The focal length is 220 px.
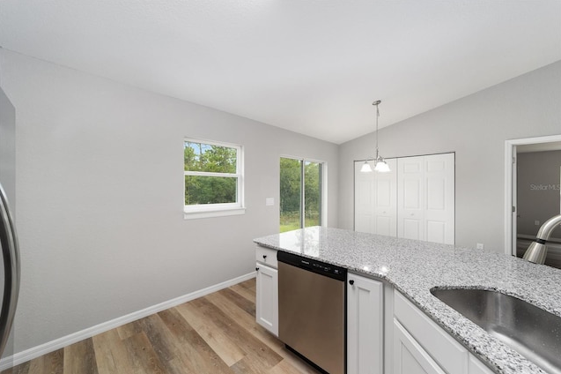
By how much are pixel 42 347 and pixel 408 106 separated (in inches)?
198

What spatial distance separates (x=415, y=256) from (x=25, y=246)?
298 centimetres

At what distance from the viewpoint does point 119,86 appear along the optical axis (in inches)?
84.9

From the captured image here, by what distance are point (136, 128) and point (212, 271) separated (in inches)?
75.2

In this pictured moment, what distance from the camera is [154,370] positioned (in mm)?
1639

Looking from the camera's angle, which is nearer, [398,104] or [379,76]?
[379,76]

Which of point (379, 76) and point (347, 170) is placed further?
point (347, 170)

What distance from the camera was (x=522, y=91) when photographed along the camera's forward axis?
2.95 m

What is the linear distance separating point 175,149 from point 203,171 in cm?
46

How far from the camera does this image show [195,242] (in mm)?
2704

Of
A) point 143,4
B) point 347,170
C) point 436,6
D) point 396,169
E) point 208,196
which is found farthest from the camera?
point 347,170

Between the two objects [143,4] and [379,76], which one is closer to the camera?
[143,4]

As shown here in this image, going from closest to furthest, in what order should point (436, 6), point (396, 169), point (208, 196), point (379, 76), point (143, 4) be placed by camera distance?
point (143, 4) → point (436, 6) → point (379, 76) → point (208, 196) → point (396, 169)

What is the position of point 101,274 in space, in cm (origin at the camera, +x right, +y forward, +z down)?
(-169, 206, 83)

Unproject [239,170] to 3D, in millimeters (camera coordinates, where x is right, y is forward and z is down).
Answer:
(-601, 3237, -241)

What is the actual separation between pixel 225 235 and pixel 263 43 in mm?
2292

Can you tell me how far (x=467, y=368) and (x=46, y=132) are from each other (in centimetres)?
299

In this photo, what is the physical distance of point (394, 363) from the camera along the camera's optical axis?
119 cm

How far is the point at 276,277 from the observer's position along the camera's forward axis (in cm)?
183

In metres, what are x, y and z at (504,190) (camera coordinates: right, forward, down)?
(3.15, 3.09, 0.06)

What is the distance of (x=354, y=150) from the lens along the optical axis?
15.8ft

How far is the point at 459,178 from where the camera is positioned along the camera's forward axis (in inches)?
137

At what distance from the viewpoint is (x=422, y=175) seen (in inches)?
152
